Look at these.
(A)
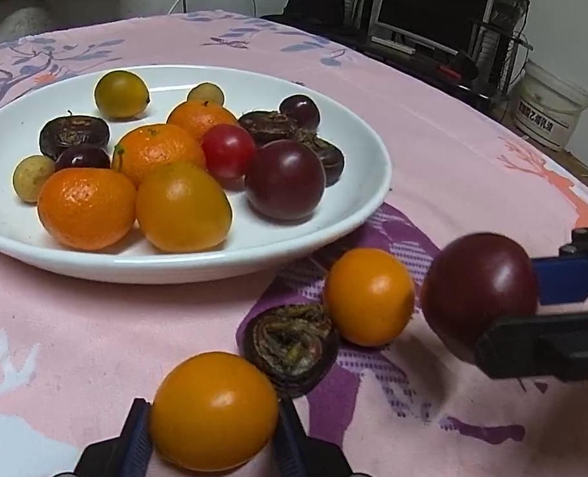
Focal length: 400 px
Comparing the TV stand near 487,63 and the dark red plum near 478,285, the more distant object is the TV stand.
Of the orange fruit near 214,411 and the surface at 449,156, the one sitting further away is the surface at 449,156.
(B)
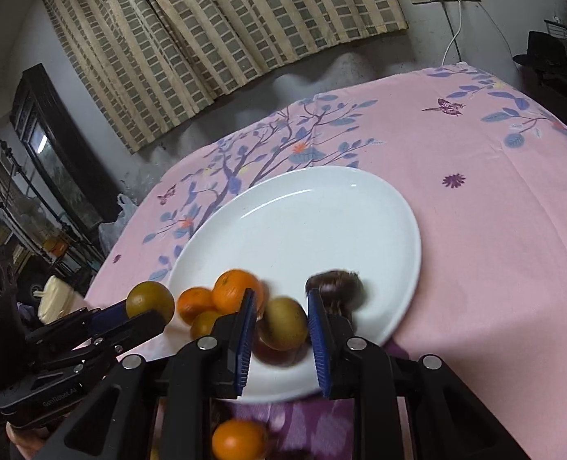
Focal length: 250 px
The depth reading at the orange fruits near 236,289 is 0.20 meters.
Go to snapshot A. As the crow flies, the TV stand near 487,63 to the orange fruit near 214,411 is 1.49 meters.
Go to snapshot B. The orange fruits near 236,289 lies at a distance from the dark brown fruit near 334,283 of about 0.08 meters.
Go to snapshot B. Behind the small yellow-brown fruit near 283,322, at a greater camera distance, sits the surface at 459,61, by 0.52 meters.
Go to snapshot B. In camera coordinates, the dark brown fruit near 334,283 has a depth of 0.17 meters.
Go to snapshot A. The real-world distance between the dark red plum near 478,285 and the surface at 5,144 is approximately 0.27 meters.
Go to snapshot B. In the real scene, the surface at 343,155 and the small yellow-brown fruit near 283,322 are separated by 0.27 meters, point to point.
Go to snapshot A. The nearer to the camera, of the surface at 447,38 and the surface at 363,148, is the surface at 363,148.
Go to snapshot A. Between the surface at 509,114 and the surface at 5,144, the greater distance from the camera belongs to the surface at 509,114.
